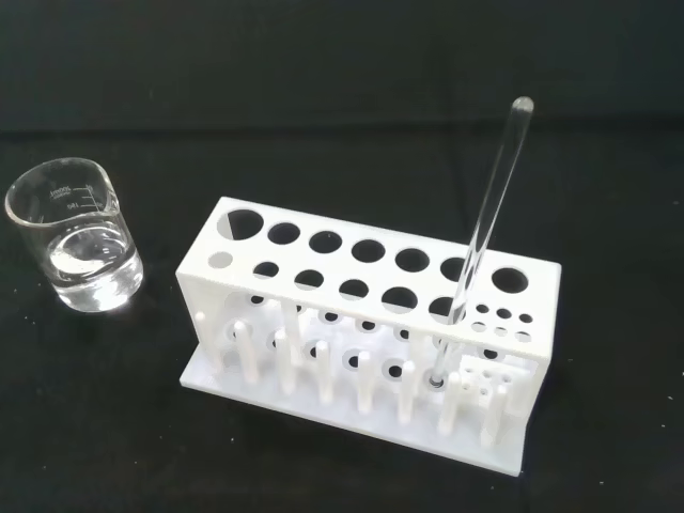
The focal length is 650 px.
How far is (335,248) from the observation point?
434 millimetres

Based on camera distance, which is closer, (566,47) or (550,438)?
(550,438)

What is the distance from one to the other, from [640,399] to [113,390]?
35.4 centimetres

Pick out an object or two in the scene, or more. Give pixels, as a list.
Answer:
- beaker (74, 248)
- white test tube rack (369, 330)
- glass rod (485, 226)

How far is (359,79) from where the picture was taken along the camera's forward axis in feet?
2.244

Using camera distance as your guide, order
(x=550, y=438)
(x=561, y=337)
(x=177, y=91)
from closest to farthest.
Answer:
(x=550, y=438), (x=561, y=337), (x=177, y=91)

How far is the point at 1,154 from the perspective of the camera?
617 millimetres

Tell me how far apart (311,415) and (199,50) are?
1.532ft

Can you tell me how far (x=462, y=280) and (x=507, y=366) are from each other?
124 millimetres

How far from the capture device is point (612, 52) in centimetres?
70.4

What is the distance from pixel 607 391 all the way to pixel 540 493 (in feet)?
0.294

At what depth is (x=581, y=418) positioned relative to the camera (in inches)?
16.84

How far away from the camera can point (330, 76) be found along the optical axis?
2.257ft

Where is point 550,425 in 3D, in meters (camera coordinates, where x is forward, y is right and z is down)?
(0.425, 0.133, 0.109)

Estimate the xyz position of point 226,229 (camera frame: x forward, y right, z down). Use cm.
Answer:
(45.0, -8.2, -2.0)

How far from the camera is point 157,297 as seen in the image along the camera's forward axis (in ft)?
1.647

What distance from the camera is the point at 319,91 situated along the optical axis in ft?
2.203

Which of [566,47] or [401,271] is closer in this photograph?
[401,271]
